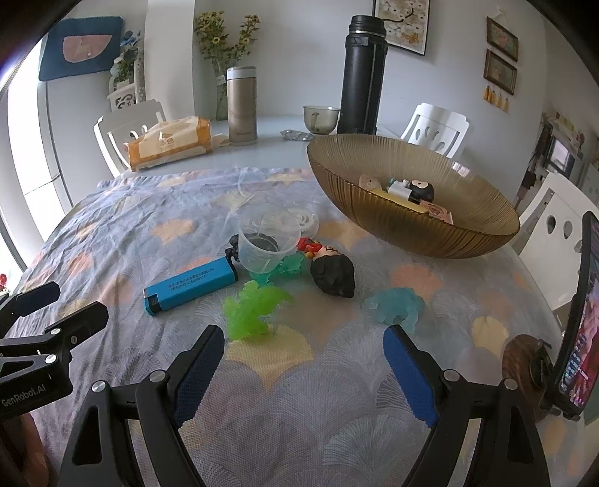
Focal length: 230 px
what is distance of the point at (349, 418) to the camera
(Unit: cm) 11.1 centimetres
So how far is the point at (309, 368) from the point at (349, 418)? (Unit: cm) 4.1 centimetres
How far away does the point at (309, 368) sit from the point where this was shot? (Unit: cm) 13.5 centimetres
